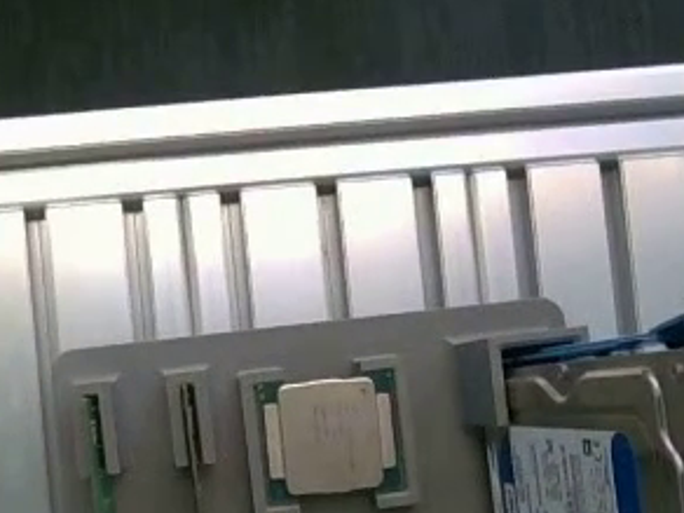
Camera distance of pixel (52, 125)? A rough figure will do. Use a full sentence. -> Relative to the camera, pixel (52, 125) sits at a depth of 0.37 m.
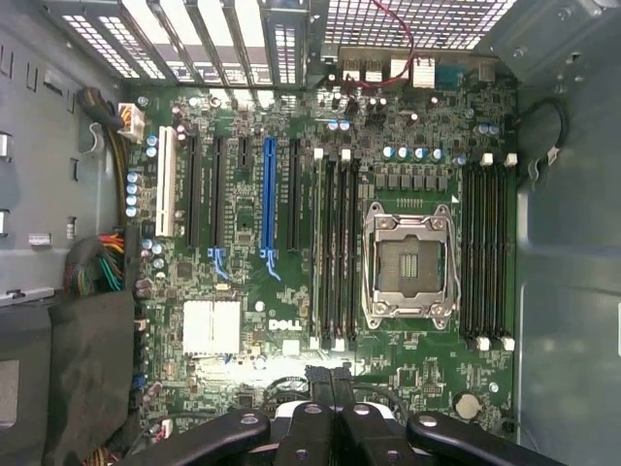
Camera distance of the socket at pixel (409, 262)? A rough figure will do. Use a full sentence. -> Relative to the camera, the socket at pixel (409, 262) sits at a depth of 0.32 m.
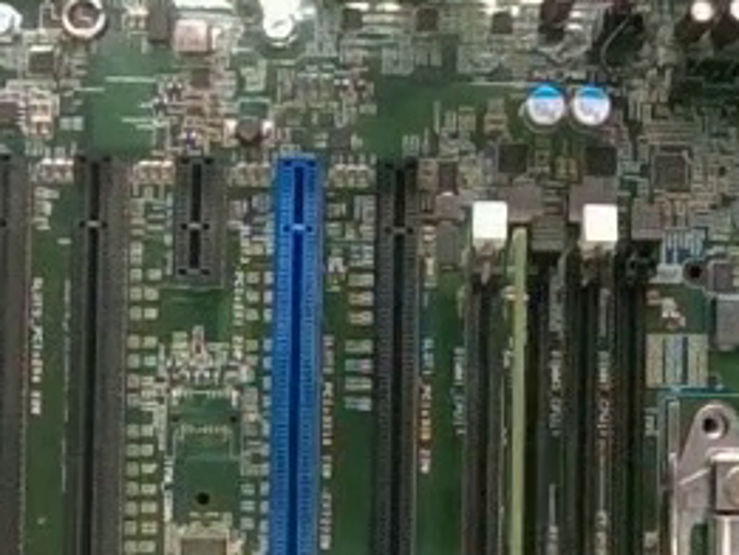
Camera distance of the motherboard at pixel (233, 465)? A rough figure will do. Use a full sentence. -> Relative to the camera, the motherboard at pixel (233, 465) sits at a depth of 0.23 m.
